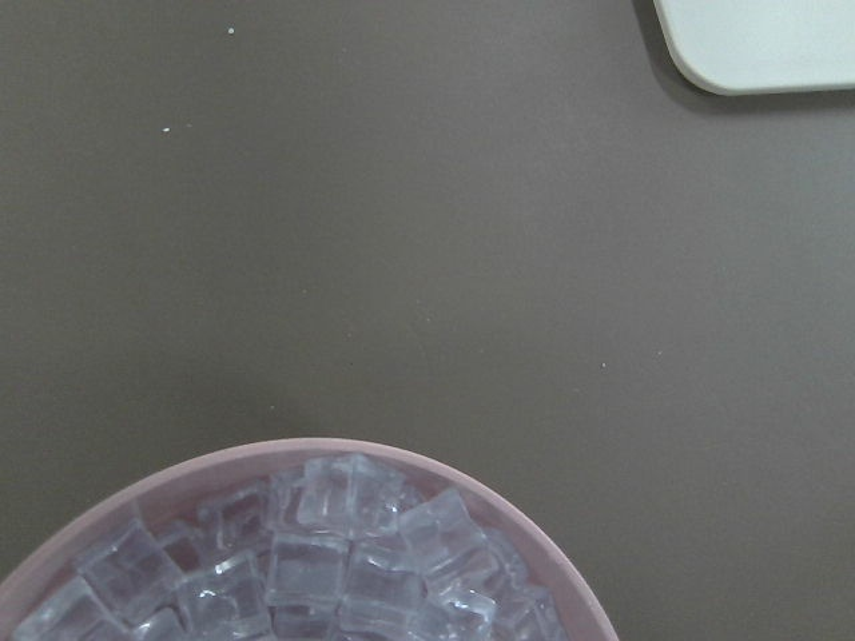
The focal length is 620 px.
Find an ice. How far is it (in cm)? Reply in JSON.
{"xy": [126, 566], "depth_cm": 19.4}
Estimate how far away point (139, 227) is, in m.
0.28
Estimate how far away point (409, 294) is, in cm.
30.2
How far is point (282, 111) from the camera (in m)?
0.31
